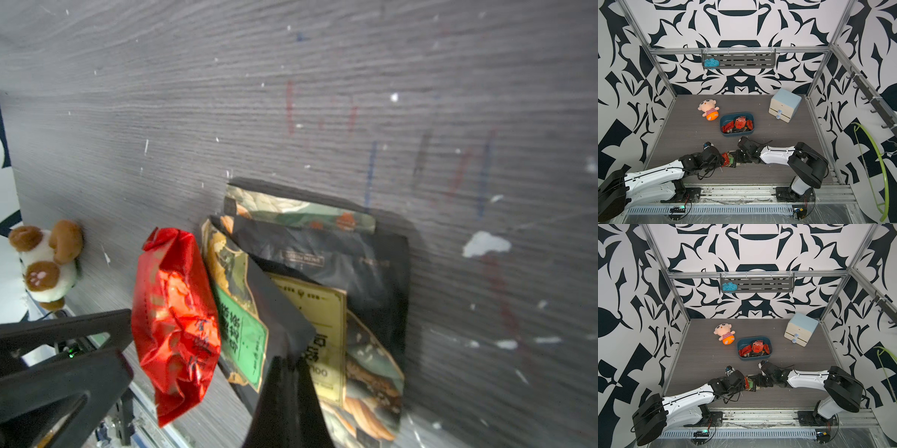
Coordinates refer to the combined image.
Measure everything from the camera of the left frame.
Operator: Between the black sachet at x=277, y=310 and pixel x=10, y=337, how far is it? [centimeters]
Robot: 14.2
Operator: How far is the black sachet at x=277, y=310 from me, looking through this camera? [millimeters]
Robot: 94
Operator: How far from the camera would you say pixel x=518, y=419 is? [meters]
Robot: 0.075
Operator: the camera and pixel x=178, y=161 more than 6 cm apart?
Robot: yes
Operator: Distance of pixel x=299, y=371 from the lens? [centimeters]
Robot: 8.3
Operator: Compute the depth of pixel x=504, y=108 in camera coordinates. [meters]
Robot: 0.065
